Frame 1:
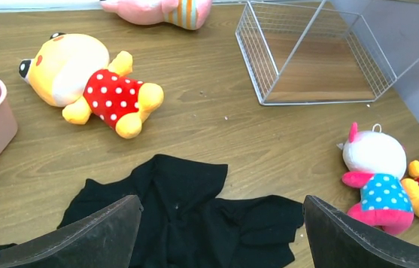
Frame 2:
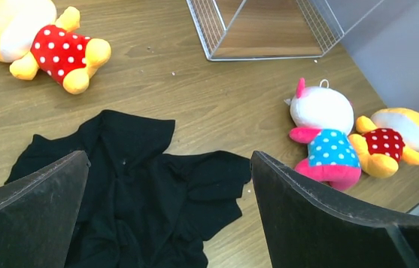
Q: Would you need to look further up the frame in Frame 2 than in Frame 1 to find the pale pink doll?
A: Yes.
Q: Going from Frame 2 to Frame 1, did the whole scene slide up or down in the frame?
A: Down.
